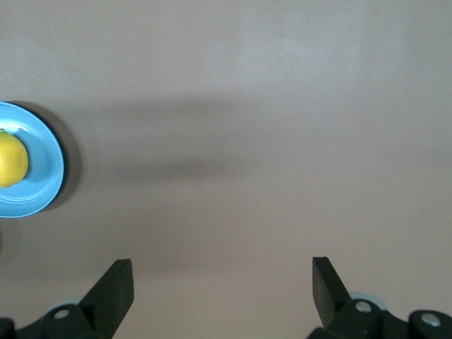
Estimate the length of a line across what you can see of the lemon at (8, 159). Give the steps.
Actual span ≈ 8.4 cm
Edges: (8, 133), (8, 186)
Apparent span = 186 - 133 = 53 px
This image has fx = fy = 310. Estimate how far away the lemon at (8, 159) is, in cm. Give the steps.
Depth = focal length × actual span / apparent span = 310 × 8.4 / 53 = 49.1 cm
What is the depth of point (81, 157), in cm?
52.5
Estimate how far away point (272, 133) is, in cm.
52.2
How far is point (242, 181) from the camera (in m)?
0.540
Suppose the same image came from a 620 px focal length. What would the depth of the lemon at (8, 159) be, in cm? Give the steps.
Depth = focal length × actual span / apparent span = 620 × 8.4 / 53 = 98.3 cm
